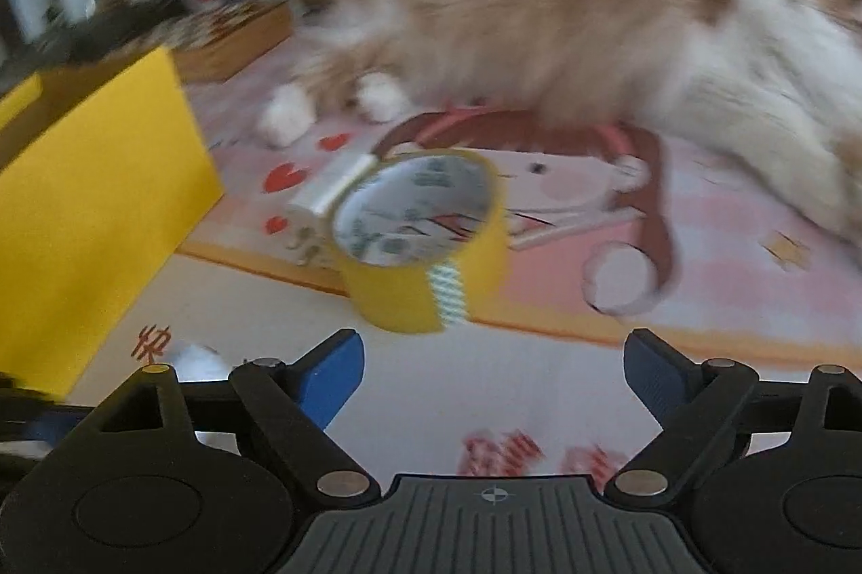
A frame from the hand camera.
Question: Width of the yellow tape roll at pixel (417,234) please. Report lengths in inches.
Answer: 3.0 inches.

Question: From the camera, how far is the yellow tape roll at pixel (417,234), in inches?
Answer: 9.9 inches.

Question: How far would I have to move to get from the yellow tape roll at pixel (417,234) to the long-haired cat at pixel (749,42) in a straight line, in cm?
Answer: 23.8 centimeters.

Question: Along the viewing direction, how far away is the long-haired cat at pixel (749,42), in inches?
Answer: 11.1 inches.

